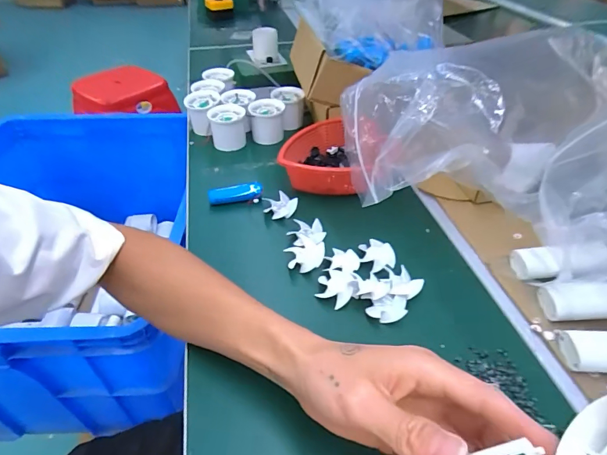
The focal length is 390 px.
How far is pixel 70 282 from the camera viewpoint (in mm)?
305

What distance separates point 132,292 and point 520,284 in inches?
14.82

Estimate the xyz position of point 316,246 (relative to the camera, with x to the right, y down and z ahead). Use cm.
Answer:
(1.3, 2.1, 41.8)

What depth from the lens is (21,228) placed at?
265mm

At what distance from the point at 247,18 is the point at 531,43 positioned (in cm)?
89.1

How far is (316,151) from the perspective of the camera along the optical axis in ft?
1.833

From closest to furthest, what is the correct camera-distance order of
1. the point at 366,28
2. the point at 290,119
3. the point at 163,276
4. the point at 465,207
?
1. the point at 163,276
2. the point at 465,207
3. the point at 366,28
4. the point at 290,119

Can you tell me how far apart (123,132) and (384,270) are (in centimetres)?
72.5

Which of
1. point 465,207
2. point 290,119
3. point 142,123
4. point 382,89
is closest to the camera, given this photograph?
point 382,89

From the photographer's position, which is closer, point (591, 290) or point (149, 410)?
point (591, 290)

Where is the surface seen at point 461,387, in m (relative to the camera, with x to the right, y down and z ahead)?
(0.088, 0.089, 0.222)

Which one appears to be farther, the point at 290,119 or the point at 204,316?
the point at 290,119

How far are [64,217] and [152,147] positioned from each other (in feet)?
2.057

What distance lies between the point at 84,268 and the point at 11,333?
9.66 inches

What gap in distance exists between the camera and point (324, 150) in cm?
57.2

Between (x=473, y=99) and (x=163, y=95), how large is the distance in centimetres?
132.8

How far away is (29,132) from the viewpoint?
2.815ft

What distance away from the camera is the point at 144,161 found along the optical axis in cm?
89.6

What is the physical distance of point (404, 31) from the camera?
559 millimetres

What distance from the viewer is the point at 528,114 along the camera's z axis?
1.511 feet

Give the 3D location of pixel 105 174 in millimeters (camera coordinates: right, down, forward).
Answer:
(-471, -126, 912)

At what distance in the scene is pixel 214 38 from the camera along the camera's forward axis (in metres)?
1.031

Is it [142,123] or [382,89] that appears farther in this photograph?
[142,123]
